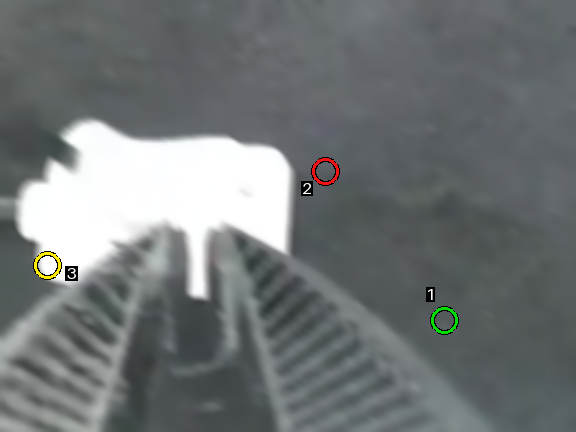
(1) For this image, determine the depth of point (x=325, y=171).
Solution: 6.5 inches
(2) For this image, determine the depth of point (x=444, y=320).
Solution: 6.4 inches
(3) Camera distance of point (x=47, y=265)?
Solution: 6.1 inches
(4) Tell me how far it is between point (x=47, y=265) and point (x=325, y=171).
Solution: 2.4 inches
